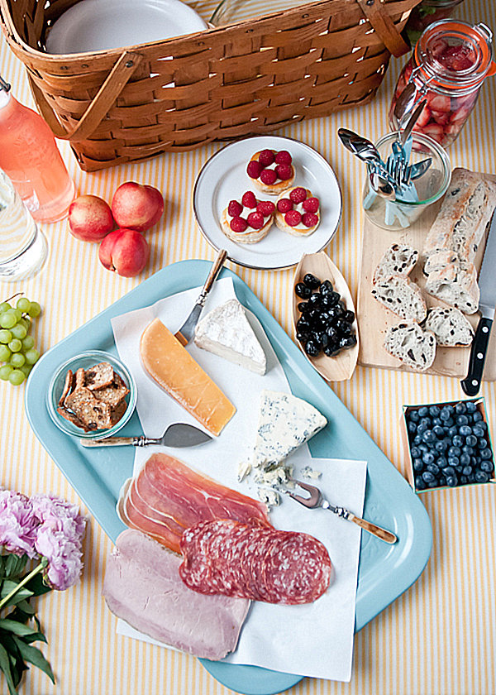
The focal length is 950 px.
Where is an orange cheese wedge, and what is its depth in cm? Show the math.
Location: (183, 377)
Edge pixels: (144, 331), (224, 426)
Apparent span = √((224 − 144)² + (426 − 331)²) = 124 px
Real span ≈ 15.5 cm
Depth = focal length × real span ÷ apparent span = 950 × 15.5 ÷ 124 = 118.8 cm
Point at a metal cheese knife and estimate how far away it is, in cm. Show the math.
Location: (167, 439)
Edge pixels: (81, 443), (208, 434)
Apparent span = √((208 − 81)² + (443 − 434)²) = 127 px
Real span ≈ 15.7 cm
Depth = focal length × real span ÷ apparent span = 950 × 15.7 ÷ 127 = 117.4 cm
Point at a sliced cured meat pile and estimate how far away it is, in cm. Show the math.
Location: (254, 563)
Edge pixels: (181, 551), (330, 572)
Apparent span = √((330 − 181)² + (572 − 551)²) = 150 px
Real span ≈ 18.0 cm
Depth = focal length × real span ÷ apparent span = 950 × 18.0 ÷ 150 = 114.0 cm
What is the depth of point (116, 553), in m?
1.140
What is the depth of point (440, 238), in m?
1.216
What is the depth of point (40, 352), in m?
1.213
